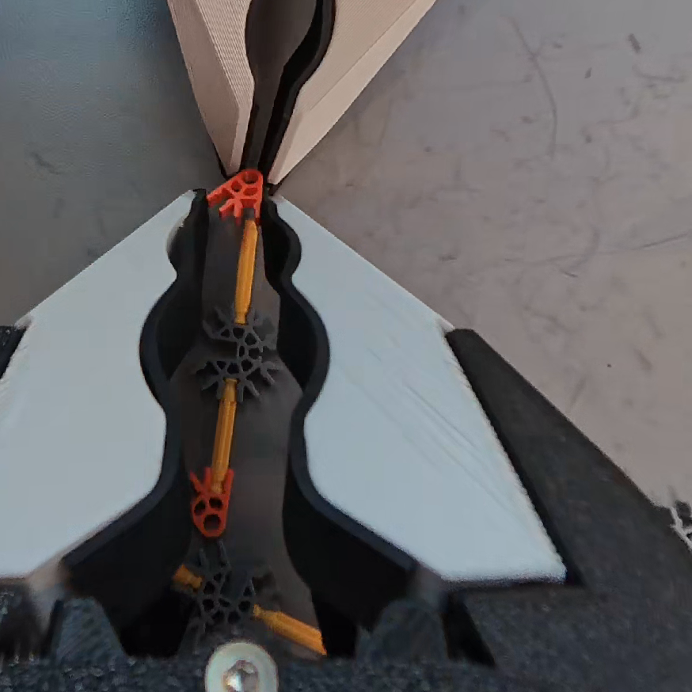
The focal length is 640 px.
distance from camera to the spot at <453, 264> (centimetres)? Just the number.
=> 16.2
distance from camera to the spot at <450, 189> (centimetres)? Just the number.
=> 16.3
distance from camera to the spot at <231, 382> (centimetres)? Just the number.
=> 14.6
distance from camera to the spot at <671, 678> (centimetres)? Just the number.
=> 6.5
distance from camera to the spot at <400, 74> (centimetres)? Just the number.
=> 16.2
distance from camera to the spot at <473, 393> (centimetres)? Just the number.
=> 9.1
